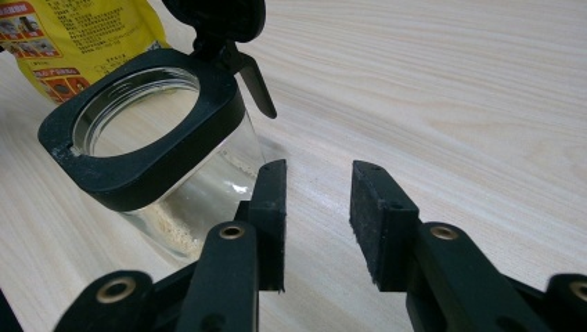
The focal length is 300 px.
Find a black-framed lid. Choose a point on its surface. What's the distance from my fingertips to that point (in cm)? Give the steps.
Where the fingertips would meet: at (316, 183), depth ≈ 11.2 cm
Black-framed lid: at (128, 179), depth ≈ 10.4 cm
Forward = object depth − fingertip depth = 10.4 − 11.2 = -0.8 cm
Right of the fingertips ≈ -6.6 cm
Down from the fingertips ≈ -0.2 cm
Distance = √(forward² + right² + down²) = √((-0.8)² + (-6.6)² + (-0.2)²) = 6.7 cm
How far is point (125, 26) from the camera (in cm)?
25.9
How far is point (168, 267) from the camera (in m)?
0.17
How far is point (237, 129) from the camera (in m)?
0.13
